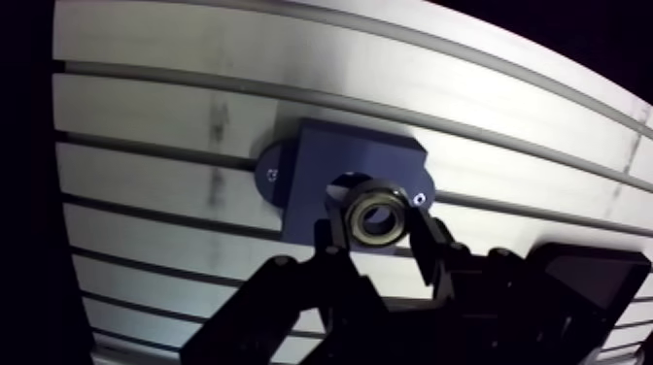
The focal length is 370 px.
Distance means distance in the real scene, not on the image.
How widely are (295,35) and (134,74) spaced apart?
10.5 centimetres

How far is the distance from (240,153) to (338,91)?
7.2 cm

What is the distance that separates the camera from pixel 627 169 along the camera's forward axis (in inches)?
9.88

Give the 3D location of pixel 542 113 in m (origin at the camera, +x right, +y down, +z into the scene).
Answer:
(0.165, -0.053, 0.227)

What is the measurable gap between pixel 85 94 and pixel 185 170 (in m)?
0.087

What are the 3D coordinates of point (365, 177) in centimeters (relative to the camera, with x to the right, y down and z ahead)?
(3.0, -0.5, 21.0)

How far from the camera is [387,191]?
0.565 feet

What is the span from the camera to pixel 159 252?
0.264 m

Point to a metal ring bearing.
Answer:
(377,220)

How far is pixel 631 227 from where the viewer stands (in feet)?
0.949

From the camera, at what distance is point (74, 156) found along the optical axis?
226 millimetres

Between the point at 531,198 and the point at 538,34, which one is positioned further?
the point at 531,198

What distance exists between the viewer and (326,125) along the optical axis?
0.705ft

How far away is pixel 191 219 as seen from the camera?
0.847ft

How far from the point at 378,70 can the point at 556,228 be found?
21.2 centimetres

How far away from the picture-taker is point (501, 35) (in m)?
0.203

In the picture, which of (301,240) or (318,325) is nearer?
(301,240)

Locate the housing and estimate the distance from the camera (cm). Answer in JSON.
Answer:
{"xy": [350, 165], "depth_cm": 21.3}

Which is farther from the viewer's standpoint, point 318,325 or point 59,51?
point 318,325
